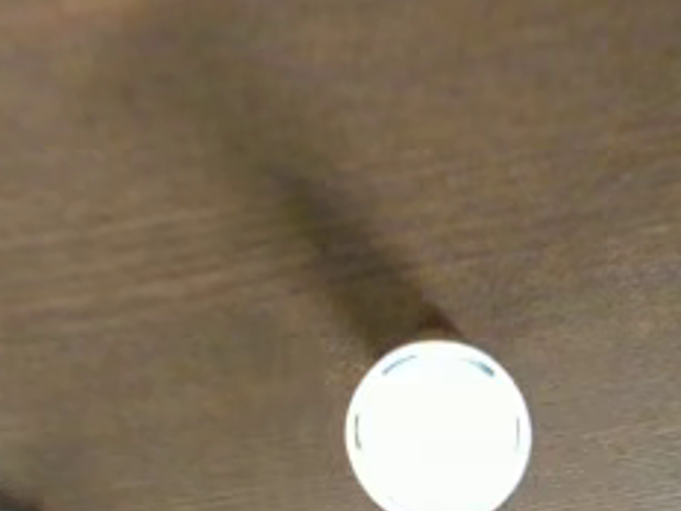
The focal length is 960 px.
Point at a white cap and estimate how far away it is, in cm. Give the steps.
Location: (435, 433)
Edges: (373, 370), (504, 501)
Size in the image = sqrt((504 - 373)**2 + (501 - 370)**2) = 185 px
True size ~ 3.5 cm
Depth = focal length * true size / size in the image = 960 * 3.5 / 185 = 18.2 cm
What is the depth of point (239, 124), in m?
0.316
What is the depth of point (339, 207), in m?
0.316
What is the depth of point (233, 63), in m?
0.316
